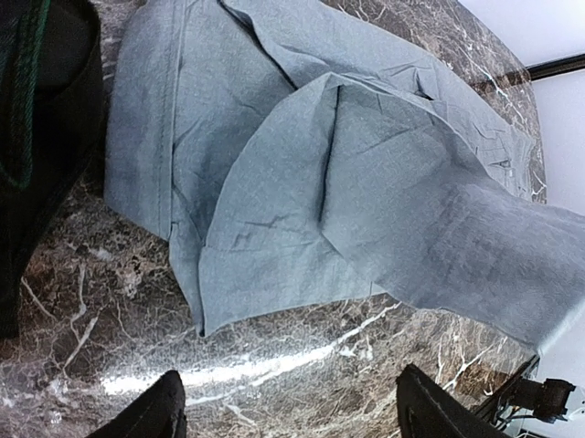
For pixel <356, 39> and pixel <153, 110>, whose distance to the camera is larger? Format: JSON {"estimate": "pixel <356, 39>"}
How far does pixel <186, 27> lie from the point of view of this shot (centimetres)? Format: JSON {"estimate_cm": 17.3}
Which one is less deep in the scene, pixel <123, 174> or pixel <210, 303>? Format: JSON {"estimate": "pixel <123, 174>"}
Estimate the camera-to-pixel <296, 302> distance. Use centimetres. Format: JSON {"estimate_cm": 22.7}
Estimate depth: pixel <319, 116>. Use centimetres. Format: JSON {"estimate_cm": 21.4}
